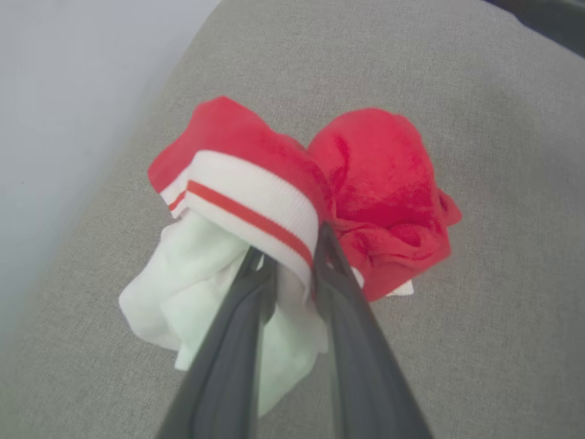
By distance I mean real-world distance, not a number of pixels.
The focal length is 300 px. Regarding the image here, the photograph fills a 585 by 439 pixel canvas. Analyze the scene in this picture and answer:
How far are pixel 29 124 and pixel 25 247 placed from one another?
166 millimetres

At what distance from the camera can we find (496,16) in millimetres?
367

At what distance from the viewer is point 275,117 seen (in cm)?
32.5

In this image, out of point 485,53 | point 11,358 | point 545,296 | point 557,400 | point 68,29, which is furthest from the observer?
point 68,29

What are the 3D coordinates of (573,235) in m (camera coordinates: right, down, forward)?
(0.250, 0.015, 0.245)

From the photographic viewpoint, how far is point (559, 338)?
0.709ft

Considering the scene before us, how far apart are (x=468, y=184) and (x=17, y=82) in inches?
20.51

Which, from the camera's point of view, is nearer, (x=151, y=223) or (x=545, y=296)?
(x=545, y=296)

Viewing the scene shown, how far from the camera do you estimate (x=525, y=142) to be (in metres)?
0.283

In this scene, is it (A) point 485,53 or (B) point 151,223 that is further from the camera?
(A) point 485,53

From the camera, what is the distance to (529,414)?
0.199m

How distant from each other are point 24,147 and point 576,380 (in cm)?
62.9

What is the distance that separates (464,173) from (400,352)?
175 millimetres

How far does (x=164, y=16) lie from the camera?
0.486 metres

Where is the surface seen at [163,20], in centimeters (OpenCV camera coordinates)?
(-21.6, -33.3, 48.6)

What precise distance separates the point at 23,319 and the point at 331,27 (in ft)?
1.565

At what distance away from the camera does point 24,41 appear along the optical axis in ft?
1.114

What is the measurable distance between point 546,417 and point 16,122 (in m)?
0.613

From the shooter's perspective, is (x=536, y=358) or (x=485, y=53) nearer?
(x=536, y=358)

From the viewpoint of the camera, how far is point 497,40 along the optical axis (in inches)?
13.63

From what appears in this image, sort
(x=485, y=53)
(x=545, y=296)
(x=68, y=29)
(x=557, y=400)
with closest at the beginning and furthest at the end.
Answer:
(x=557, y=400) < (x=545, y=296) < (x=485, y=53) < (x=68, y=29)

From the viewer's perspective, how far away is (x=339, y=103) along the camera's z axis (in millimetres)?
323

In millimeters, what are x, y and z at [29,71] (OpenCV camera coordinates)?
(-323, -182, 357)
